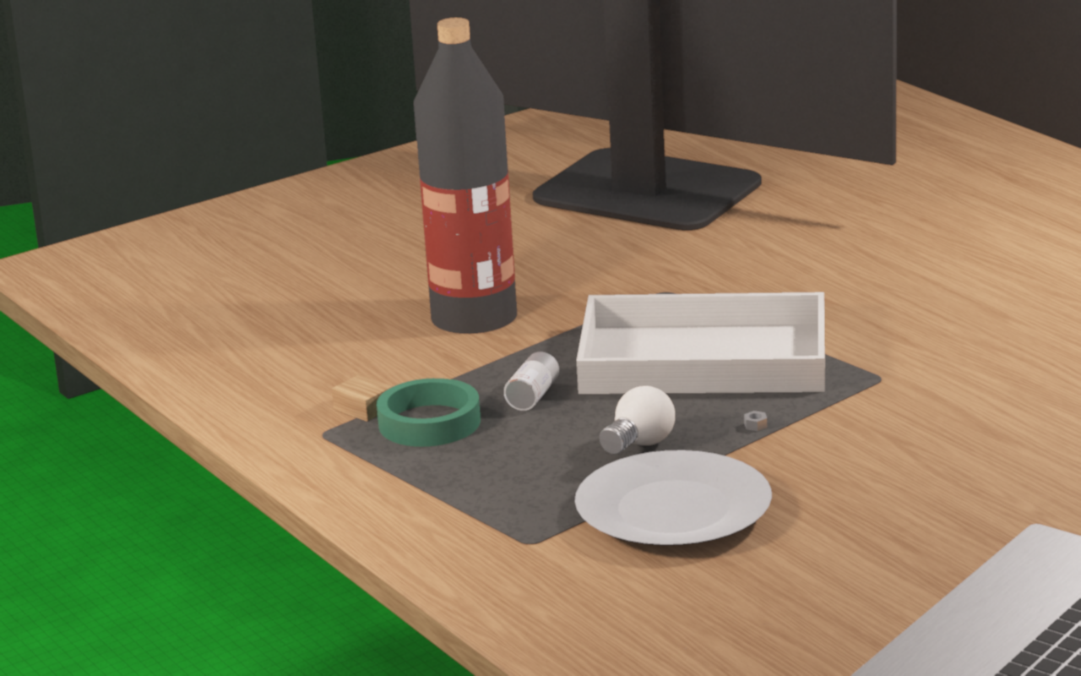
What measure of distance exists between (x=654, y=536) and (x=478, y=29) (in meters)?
0.94

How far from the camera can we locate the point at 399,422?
97.49 inches

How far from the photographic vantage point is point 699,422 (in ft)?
8.18

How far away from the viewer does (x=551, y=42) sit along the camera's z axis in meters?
3.00

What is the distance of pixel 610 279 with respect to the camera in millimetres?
2804

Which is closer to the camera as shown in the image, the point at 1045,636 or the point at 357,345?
the point at 1045,636

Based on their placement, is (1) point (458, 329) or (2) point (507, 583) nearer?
(2) point (507, 583)

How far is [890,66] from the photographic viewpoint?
109.81 inches

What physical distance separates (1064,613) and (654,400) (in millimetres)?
461

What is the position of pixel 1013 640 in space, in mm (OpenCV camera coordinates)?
(368, 235, 2100)

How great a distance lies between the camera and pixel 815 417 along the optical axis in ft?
8.17

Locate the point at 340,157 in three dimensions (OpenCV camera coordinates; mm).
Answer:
(-380, -343, 5132)

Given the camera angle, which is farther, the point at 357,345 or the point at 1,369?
the point at 1,369

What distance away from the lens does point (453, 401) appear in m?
2.55

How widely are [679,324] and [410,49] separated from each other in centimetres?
248.6

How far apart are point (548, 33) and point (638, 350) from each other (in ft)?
1.68

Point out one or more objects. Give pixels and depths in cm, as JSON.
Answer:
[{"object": "block", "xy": [358, 397], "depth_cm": 252.8}, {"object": "monitor", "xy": [684, 85], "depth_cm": 293.2}]

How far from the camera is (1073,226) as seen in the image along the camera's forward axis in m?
2.86
